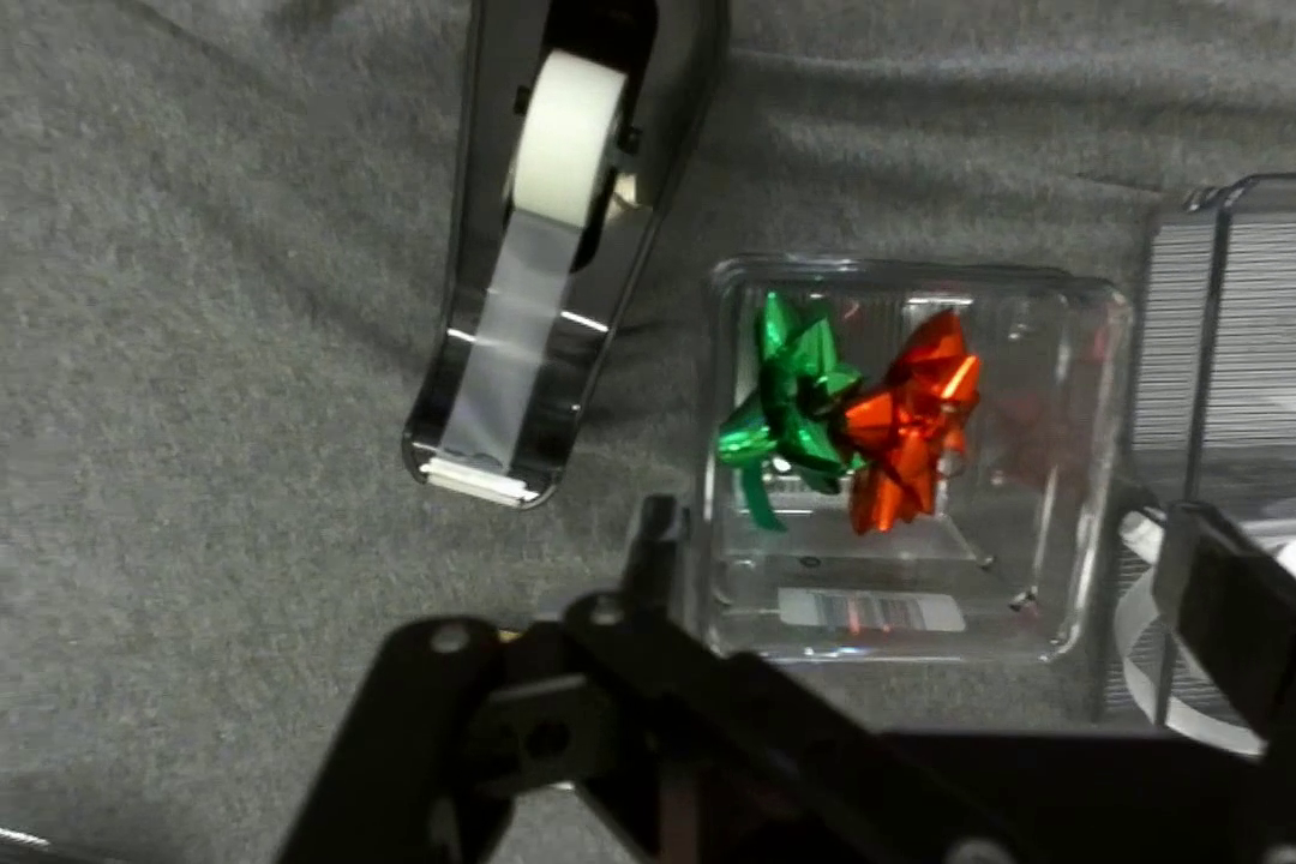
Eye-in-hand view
The green bow at (781, 421) sits 23.0cm from the camera.
The white spool at (579, 88) sits 22.4cm from the camera.
The shiny red ribbon bow at (904, 421) sits 23.7cm from the camera.
The real-world distance between the green bow at (781, 421) and the white spool at (579, 88) is approximately 10.0cm.
The maximum extent of the white spool at (579, 88) is roughly 4.1cm.
